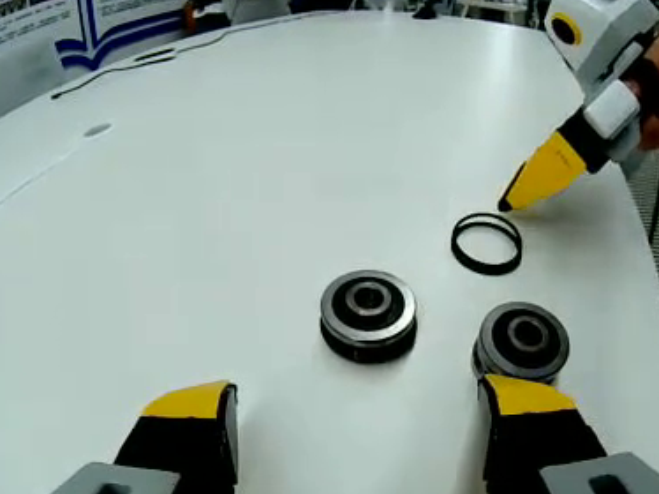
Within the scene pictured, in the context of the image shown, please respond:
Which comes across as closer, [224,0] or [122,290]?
[122,290]

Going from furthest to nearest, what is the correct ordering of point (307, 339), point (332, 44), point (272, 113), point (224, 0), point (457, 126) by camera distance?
point (224, 0) → point (332, 44) → point (272, 113) → point (457, 126) → point (307, 339)

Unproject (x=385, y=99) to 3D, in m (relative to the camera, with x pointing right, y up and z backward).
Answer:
(0.066, 0.177, -0.423)

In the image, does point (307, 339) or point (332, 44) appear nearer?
point (307, 339)

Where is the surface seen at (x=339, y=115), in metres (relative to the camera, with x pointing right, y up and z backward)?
(0.010, 0.141, -0.384)

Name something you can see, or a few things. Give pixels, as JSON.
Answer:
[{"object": "ring", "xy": [485, 269]}]

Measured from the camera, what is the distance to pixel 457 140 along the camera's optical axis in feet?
1.07

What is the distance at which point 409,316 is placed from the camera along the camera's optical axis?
0.508 ft

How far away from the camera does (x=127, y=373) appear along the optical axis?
154 millimetres

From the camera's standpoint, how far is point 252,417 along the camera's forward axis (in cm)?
14.0

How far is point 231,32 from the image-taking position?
1088 mm

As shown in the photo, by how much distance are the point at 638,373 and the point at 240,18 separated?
1.69 metres

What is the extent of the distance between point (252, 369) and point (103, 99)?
63.2 cm

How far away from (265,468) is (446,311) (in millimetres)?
112

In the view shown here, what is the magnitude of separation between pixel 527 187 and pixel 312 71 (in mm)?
455

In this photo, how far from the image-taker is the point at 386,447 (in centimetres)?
12.8

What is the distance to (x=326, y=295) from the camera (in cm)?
16.6

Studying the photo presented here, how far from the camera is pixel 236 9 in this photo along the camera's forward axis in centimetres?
132.8
